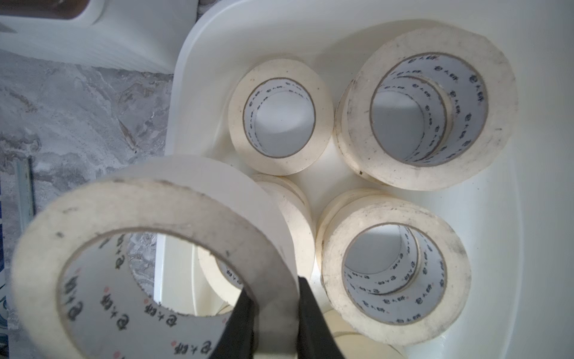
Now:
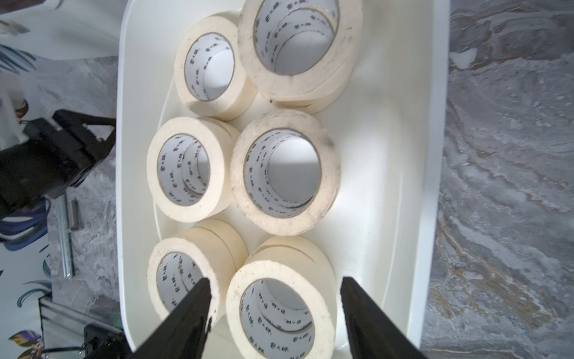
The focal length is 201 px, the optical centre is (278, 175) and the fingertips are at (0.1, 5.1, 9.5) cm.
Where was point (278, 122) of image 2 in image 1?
[395, 217]
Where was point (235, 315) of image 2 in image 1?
out of view
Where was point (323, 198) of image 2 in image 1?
[446, 310]
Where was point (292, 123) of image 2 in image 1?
[413, 220]
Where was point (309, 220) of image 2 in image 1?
[427, 331]
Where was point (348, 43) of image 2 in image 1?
[495, 146]
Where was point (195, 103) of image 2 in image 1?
[252, 154]
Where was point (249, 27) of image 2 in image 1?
[365, 99]
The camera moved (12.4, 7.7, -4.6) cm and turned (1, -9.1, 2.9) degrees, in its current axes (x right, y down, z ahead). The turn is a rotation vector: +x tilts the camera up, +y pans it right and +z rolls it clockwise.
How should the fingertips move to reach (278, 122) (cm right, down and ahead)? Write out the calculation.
Match in image 1: (395, 217)
Lens distortion: small
With the camera's turn undone = (395, 217) rotated by (-1, 9.1, -2.9) degrees = (446, 218)
Parallax in x = 446 - 278 = 168 px
Pixels from centre = 446 - 278 = 168 px
Depth = (focal length · move right - pixels from centre · move ahead) / parallax = (201 · 12.4 - 168 · (-4.6)) / 168 = (2492.4 - (-772.8)) / 168 = 3265.2 / 168 = 19.4 cm
Right of the camera ≈ 0.0 cm
Down from the camera ≈ -4.8 cm
From the fingertips = (right, down, depth) - fingertips = (0.0, -4.8, 19.4) - (0.1, 5.1, 9.5) = (-0.1, -9.9, 9.9) cm
Would the fingertips close on that exact spot? no
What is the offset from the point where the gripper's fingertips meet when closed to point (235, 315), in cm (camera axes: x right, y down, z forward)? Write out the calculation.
Match in image 1: out of view, so can't triangulate
Estimated depth ≈ 22.1 cm
Right of the camera ≈ -4.6 cm
Down from the camera ≈ 14.3 cm
From the fingertips = (right, down, depth) - fingertips = (-4.6, 14.3, 22.1) - (0.1, 5.1, 9.5) = (-4.7, 9.2, 12.6) cm
Would the fingertips close on that exact spot? no
